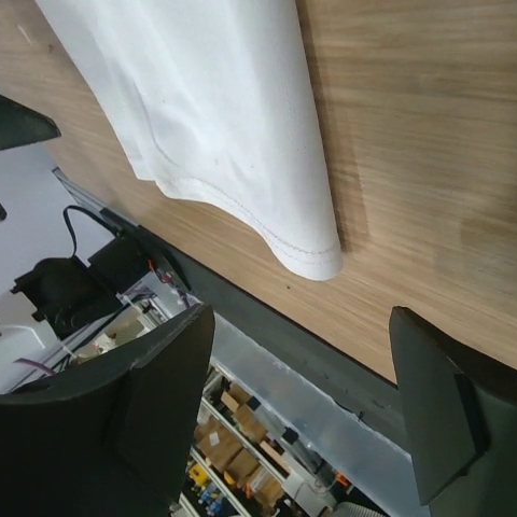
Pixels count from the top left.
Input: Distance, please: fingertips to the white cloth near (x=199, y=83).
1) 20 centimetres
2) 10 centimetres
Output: 2) 10 centimetres
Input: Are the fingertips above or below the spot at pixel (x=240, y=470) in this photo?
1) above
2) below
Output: 1) above
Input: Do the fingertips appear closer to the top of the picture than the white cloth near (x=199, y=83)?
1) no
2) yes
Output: 1) no
